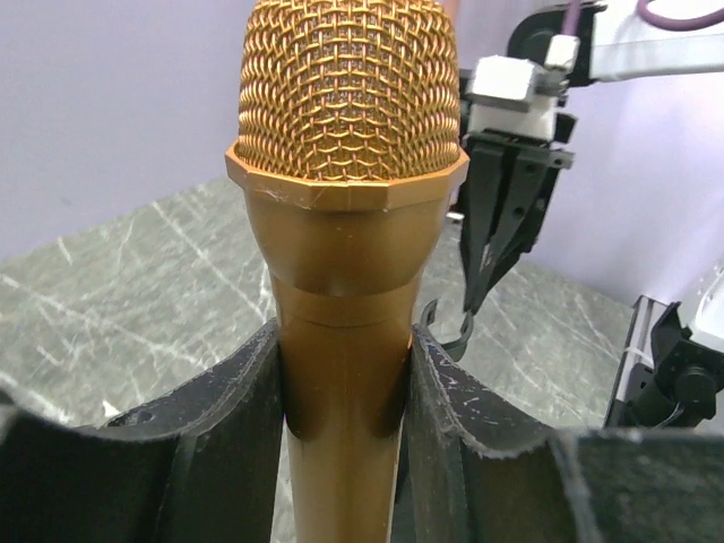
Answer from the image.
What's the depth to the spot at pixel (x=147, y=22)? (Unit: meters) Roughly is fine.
0.65 meters
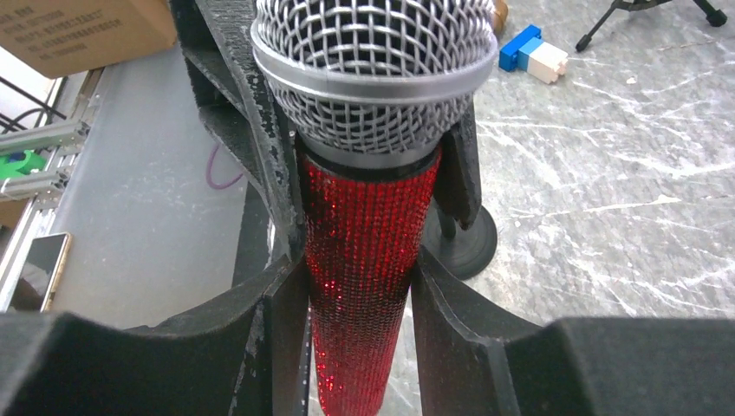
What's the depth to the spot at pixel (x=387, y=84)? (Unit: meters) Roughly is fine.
0.07 meters
